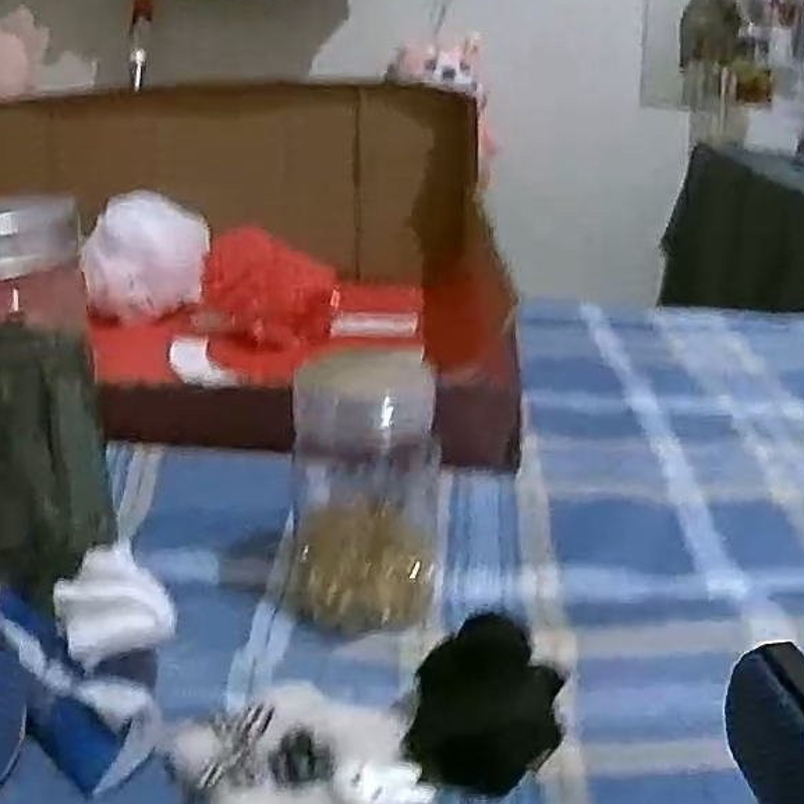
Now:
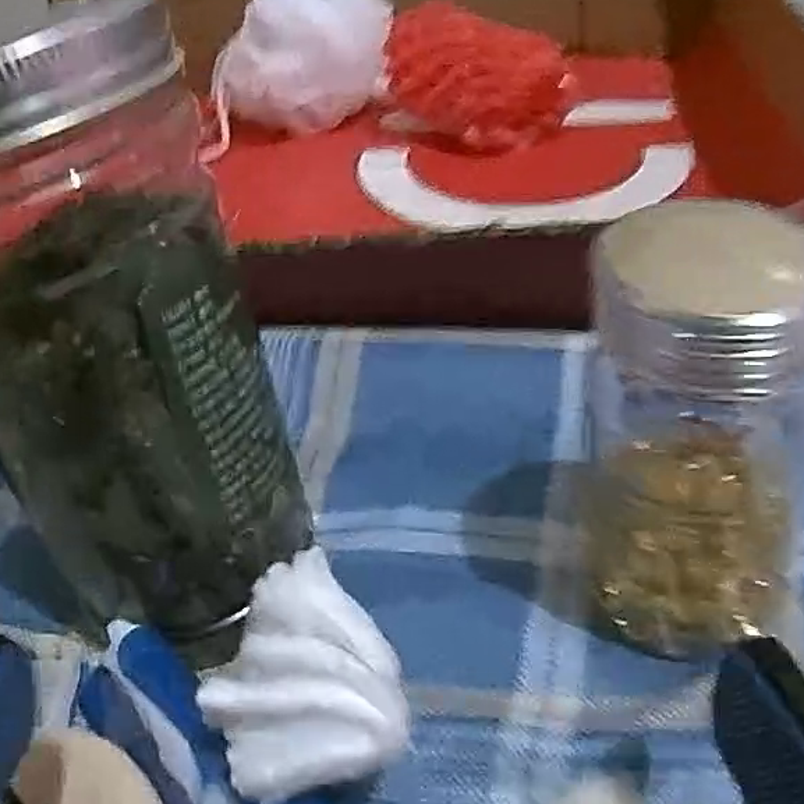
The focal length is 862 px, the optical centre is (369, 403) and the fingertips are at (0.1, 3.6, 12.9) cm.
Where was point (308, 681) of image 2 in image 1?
[119, 584]
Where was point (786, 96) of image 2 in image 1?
[484, 308]
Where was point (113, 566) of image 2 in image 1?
out of view
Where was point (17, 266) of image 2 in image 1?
out of view
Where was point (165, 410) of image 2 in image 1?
[47, 445]
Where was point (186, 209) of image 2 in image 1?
[72, 330]
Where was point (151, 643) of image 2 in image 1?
[15, 601]
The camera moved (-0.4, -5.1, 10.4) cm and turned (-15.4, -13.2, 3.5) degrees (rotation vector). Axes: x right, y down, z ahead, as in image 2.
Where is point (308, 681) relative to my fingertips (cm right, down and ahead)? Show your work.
In image 1: (119, 584)
Lens distortion: small
With the camera's turn undone = (119, 584) rotated by (15.4, 13.2, -3.5) degrees = (332, 355)
Disparity in y = 355 − 681 = -326 px
Pixels from centre = 355 − 403 = -48 px
Depth = (focal length × move down − pixels from centre × move ahead) ÷ disparity = (862 × (-5.1) − (-48) × 10.4) ÷ (-326) = (-4396.2 − (-499.2)) ÷ (-326) = -3897 ÷ (-326) = 12.0 cm
Right of the camera = (x − centre x) × depth ÷ focal length = (308 − 369) × 12.0 ÷ 862 = -0.8 cm
Down from the camera = (y − centre y) × depth ÷ focal length = (681 − 403) × 12.0 ÷ 862 = 3.9 cm
From the fingertips = (right, down, depth) − fingertips = (-0.8, 3.9, 12.0) − (0.1, 3.6, 12.9) = (-0.9, 0.3, -0.9) cm
If I closed now, would that point be between the fingertips? yes
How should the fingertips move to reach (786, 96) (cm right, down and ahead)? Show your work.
In image 1: (484, 308)
Lens distortion: too large to triangulate
Depth by eye ≈ 25.9 cm
Right of the camera ≈ 14.4 cm
Down from the camera ≈ -10.6 cm
From the fingertips = (right, down, depth) − fingertips = (14.4, -10.6, 25.9) − (0.1, 3.6, 12.9) = (14.3, -14.2, 13.0) cm
If I closed now, would that point be between the fingertips? no
